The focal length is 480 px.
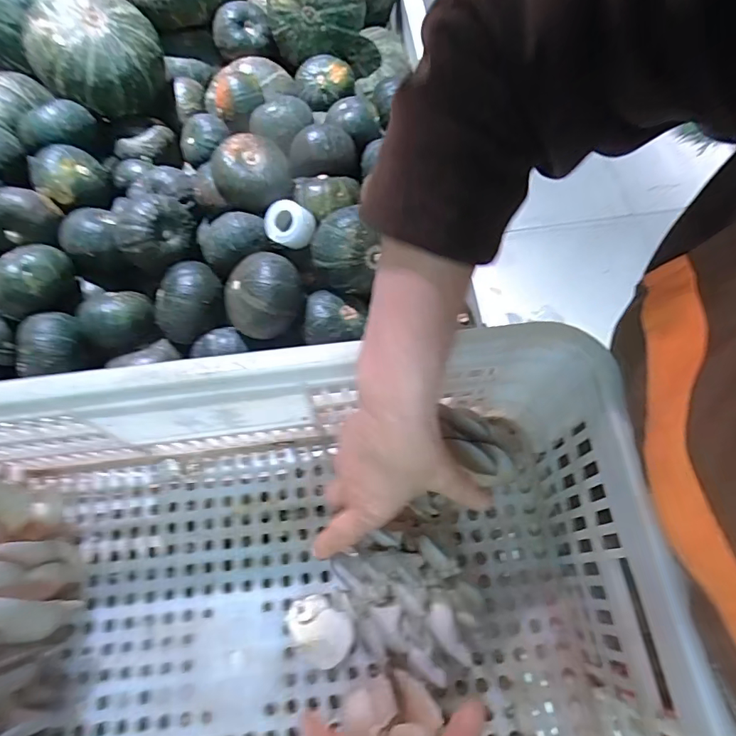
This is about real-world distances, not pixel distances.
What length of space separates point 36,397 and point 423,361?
0.862ft

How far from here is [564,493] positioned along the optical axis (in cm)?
39.8

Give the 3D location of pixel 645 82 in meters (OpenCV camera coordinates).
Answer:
(0.118, -0.121, 0.210)

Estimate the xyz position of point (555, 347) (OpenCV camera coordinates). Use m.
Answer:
(0.129, -0.014, 0.335)

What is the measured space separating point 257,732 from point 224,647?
69mm

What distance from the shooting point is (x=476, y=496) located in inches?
14.04

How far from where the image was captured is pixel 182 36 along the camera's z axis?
2.796 feet

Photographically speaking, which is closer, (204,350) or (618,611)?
(618,611)

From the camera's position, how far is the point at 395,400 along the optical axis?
0.295m

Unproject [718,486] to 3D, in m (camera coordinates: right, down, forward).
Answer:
(0.142, 0.048, 0.196)

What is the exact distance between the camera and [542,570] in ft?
1.414

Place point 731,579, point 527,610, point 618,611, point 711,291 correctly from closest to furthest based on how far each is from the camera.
1. point 731,579
2. point 711,291
3. point 618,611
4. point 527,610

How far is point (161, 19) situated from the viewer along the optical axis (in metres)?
0.808

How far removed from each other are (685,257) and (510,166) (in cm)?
10.2

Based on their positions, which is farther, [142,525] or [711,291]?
[142,525]

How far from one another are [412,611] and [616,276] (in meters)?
0.456

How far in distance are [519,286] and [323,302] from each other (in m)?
0.243

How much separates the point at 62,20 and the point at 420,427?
774 millimetres

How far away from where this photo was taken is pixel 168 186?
0.634 meters

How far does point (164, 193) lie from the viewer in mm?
634

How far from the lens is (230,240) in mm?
568

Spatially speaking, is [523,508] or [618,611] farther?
[523,508]

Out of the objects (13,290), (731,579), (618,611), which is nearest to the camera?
(731,579)
